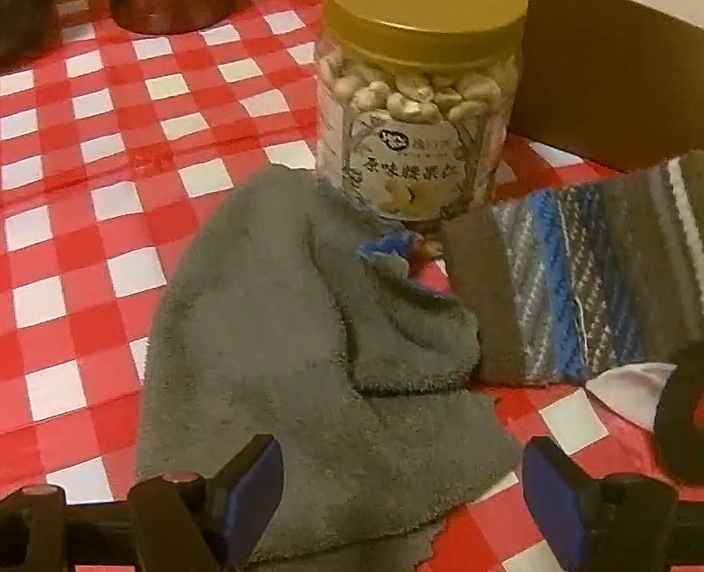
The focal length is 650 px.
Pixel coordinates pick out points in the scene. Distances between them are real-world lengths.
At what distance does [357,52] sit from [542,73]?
0.165m

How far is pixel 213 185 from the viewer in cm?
36.7

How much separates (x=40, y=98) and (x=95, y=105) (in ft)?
0.158

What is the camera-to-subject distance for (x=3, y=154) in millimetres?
374

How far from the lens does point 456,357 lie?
0.274m

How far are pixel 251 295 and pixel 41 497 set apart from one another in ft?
0.665

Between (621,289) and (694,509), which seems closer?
(694,509)

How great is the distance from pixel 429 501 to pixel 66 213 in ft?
0.834

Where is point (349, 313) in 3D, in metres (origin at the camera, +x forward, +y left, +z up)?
(0.306, 0.001, -0.013)

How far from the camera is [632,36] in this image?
328mm

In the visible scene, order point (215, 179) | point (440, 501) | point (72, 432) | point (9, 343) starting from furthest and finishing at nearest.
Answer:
point (215, 179) → point (9, 343) → point (72, 432) → point (440, 501)

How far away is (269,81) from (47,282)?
8.41 inches

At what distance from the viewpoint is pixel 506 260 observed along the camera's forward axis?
0.303 metres

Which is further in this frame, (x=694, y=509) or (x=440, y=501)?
(x=440, y=501)

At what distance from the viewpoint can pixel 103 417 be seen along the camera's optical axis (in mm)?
271

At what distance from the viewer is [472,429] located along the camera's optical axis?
268 mm

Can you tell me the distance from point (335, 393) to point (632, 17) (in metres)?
0.265

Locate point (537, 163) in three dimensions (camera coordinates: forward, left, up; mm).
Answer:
(399, -119, 79)

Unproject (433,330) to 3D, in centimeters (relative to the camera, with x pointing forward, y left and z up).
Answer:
(28.2, -3.6, -2.0)

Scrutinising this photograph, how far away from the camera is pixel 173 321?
0.283 metres

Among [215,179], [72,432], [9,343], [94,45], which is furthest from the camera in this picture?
[94,45]

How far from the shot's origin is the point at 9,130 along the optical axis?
39.0 cm

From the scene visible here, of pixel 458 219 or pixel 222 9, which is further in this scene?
pixel 222 9
